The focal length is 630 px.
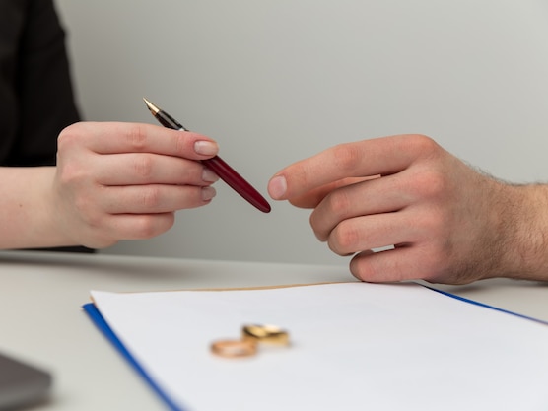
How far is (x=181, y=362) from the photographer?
42cm

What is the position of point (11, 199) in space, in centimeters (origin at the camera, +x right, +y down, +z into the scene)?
(-34, -1, 81)

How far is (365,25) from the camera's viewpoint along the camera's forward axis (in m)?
1.31

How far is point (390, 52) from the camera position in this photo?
1295 millimetres

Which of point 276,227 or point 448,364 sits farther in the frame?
point 276,227

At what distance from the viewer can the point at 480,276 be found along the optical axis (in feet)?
2.54

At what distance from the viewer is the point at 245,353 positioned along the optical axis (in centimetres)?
44

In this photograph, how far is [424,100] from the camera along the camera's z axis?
1292 mm

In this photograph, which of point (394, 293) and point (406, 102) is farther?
point (406, 102)

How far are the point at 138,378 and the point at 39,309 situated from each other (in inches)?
8.2

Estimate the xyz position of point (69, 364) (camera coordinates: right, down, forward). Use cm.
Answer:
(-15, 12, 46)

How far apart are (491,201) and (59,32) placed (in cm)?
99

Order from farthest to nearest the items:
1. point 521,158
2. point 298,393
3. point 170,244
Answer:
point 170,244 → point 521,158 → point 298,393

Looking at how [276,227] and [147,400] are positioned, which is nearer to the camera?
[147,400]

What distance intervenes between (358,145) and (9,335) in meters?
0.39

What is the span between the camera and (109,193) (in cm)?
68

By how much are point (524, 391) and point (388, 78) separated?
3.21 ft

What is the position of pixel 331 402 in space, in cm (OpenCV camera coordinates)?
(3, 12, 37)

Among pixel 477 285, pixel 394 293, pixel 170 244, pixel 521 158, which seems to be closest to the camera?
pixel 394 293

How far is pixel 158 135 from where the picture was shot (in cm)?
66

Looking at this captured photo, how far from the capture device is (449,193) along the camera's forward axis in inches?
28.0

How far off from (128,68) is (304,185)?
898mm

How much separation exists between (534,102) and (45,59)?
3.29ft
